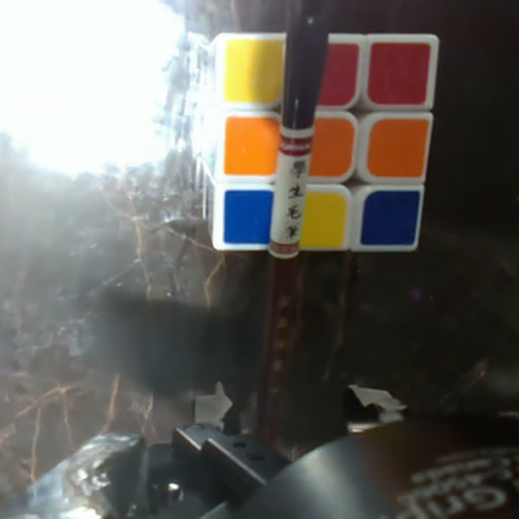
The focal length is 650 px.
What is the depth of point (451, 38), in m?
0.21
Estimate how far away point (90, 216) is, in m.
0.23
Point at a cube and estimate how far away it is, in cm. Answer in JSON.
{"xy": [387, 203], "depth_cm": 17.1}
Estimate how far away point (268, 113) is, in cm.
16.3
